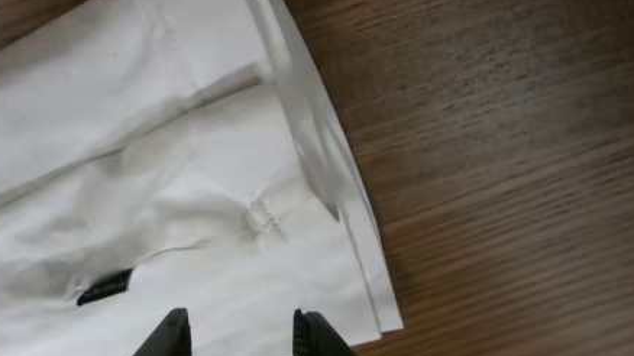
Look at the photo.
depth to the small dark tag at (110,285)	7.1 inches
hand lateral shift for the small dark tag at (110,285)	2.2 inches left
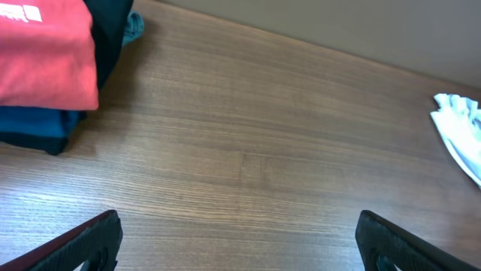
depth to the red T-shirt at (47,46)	8.9 inches
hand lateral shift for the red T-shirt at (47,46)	7.1 inches left
